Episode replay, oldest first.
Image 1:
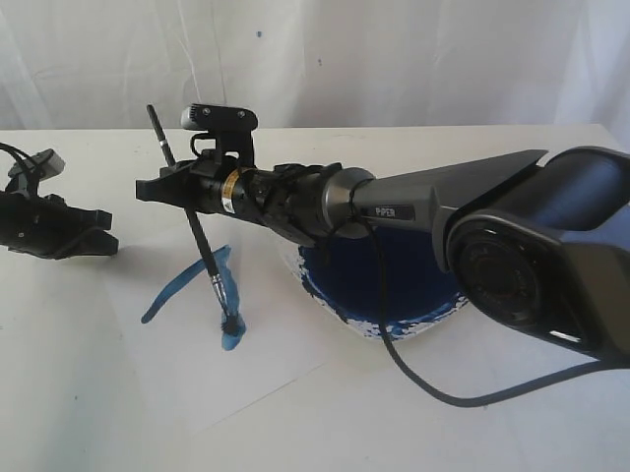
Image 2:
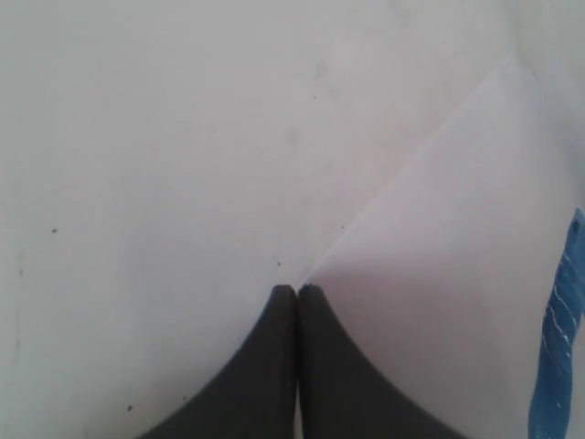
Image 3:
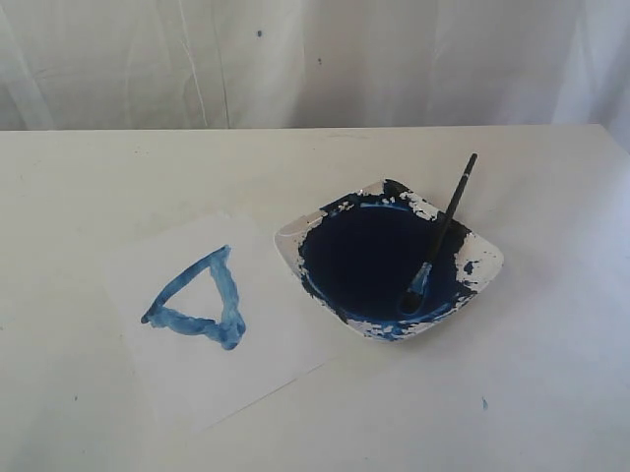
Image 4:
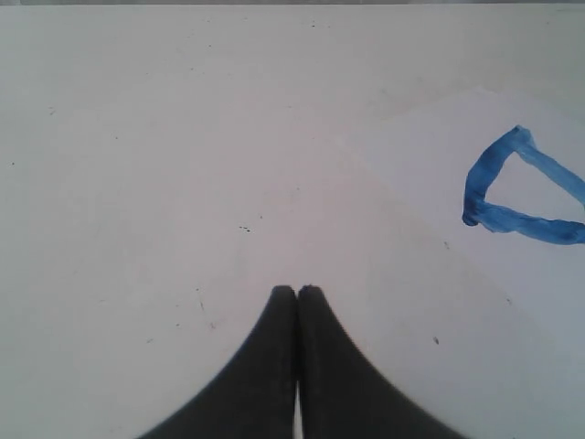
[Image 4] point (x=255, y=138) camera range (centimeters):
40.0
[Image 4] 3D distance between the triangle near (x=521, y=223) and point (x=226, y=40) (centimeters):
39.5
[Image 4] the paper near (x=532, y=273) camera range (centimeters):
29.3
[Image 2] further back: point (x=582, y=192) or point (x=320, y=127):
point (x=582, y=192)
